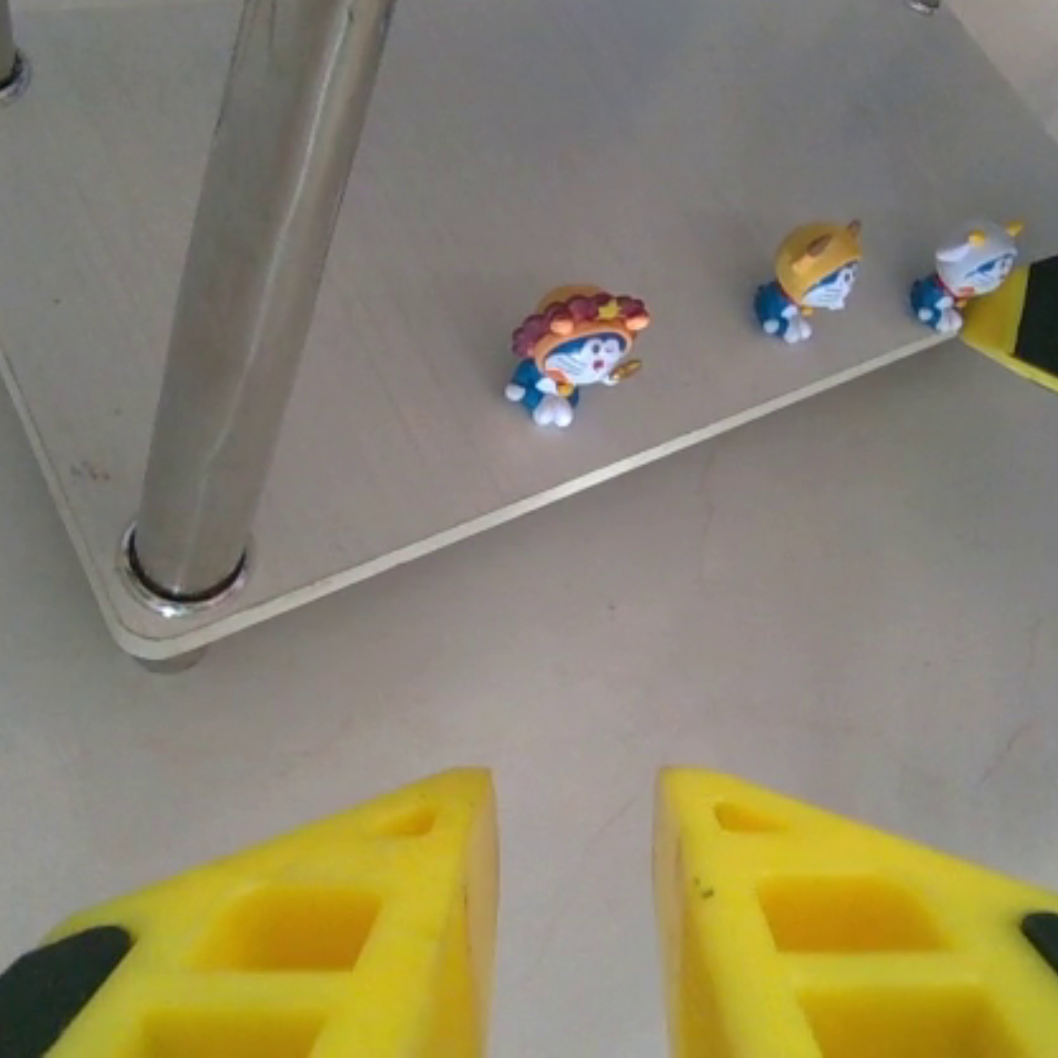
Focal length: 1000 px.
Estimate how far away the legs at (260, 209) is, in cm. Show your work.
Real span ≈ 1.9 cm
Edges: (200, 193), (332, 229)
Apparent span = sqrt((332 - 200)^2 + (229 - 193)^2) = 137 px
Depth = focal length * real span / apparent span = 1000 * 1.9 / 137 = 13.9 cm
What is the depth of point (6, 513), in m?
0.291
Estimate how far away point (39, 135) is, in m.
0.279
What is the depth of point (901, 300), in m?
0.402
